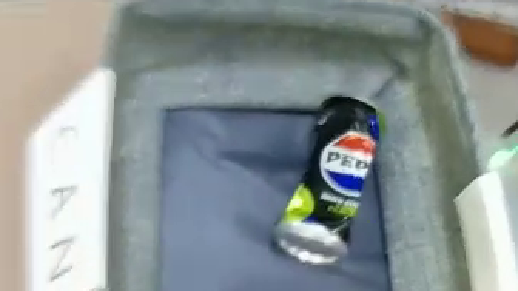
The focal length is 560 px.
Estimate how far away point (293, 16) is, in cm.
35.5
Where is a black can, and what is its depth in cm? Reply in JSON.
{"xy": [315, 227], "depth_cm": 34.3}
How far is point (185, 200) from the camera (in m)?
0.383
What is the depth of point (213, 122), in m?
0.407
